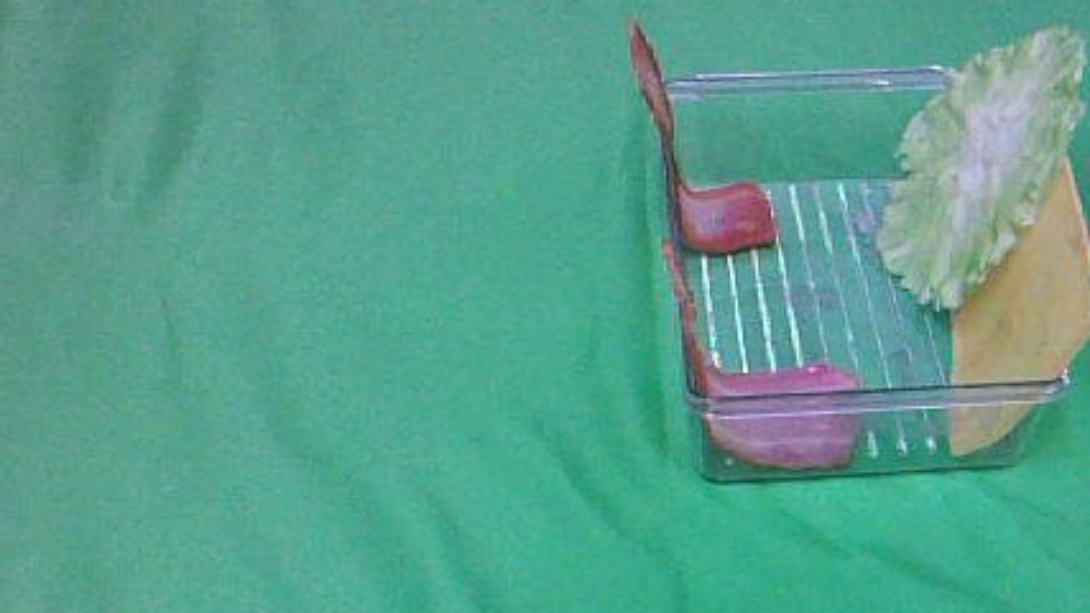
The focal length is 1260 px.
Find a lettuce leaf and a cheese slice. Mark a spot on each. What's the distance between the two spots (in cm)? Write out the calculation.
Lettuce leaf: at (1001, 162), depth ≈ 49.1 cm
Cheese slice: at (1032, 338), depth ≈ 45.0 cm
Gap in the image plane ≈ 7.2 cm
Depth gap = 49.1 - 45.0 = 4.1 cm
Straight-line distance = √(gap in the image plane² + depth gap²) = √(7.2² + 4.1²) = 8.3 cm
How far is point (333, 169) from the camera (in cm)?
56.4
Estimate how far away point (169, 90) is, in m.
0.596
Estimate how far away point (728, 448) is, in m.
0.444
